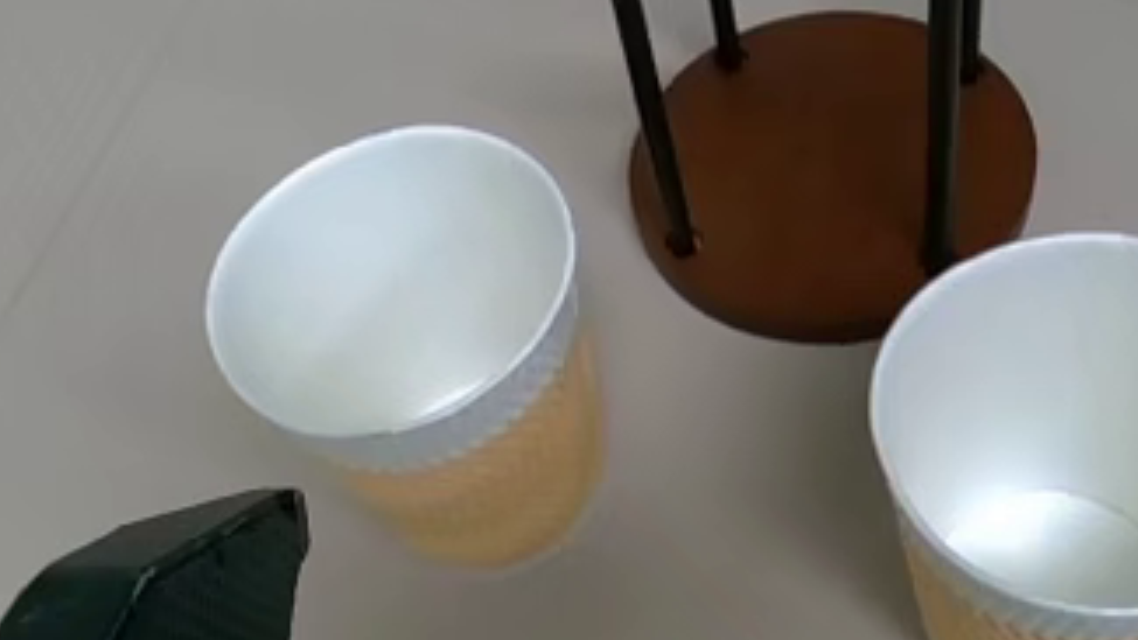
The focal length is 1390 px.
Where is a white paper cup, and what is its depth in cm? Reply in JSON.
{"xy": [393, 295], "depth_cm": 29.8}
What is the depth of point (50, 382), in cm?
38.5
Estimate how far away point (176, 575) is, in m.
0.081
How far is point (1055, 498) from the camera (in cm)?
29.3
